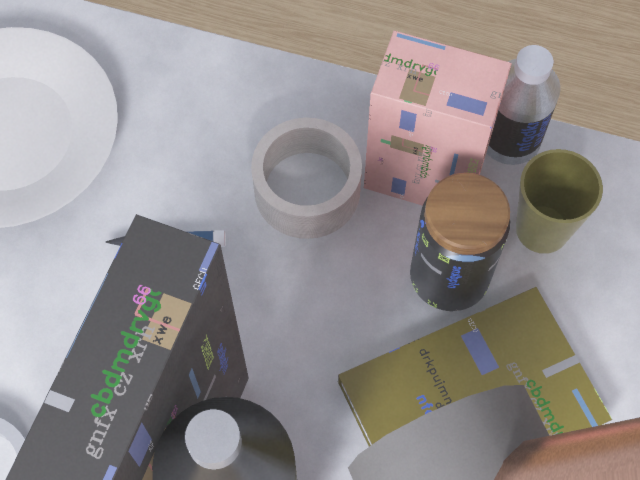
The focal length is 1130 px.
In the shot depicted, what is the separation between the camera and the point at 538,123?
3.184 ft

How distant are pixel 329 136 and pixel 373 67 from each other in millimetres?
877

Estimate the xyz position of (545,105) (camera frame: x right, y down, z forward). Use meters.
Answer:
(0.189, -0.113, 0.951)

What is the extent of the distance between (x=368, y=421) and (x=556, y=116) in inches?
40.16

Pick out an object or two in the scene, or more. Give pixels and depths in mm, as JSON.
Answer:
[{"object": "box", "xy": [429, 115], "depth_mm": 875}, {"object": "jar", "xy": [459, 241], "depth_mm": 856}]

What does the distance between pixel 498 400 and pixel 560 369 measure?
39.6 centimetres

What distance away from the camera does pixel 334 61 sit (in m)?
1.858

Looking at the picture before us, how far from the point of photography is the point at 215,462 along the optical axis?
617 millimetres

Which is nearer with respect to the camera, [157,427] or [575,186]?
[157,427]

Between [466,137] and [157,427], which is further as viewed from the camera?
[466,137]

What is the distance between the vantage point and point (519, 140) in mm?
994

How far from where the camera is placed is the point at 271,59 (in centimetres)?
108.2

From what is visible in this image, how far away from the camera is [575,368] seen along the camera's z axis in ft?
3.072

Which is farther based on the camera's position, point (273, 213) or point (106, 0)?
point (106, 0)

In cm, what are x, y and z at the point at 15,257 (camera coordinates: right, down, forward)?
(-26.9, 1.5, 100.2)

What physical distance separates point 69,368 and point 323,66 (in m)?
0.506

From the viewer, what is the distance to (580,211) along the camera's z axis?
0.972 metres

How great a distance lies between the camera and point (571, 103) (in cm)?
182.6
